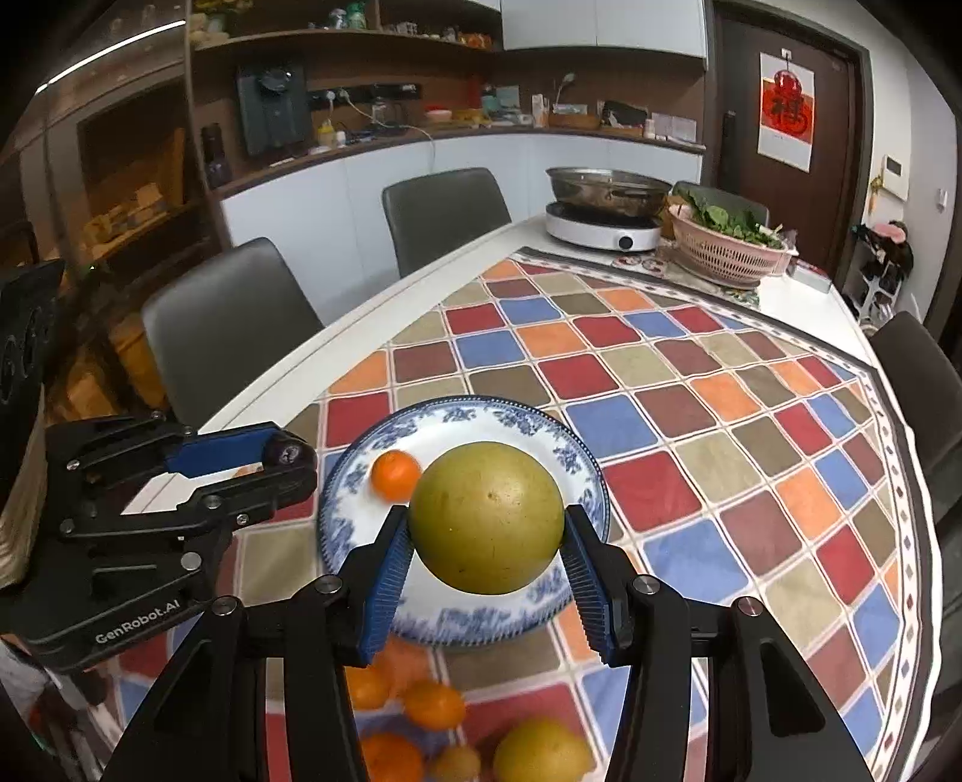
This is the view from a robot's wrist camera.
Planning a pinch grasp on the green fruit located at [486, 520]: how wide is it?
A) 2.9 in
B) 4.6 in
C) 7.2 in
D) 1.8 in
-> D
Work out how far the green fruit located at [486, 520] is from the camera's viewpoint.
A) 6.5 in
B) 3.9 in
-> B
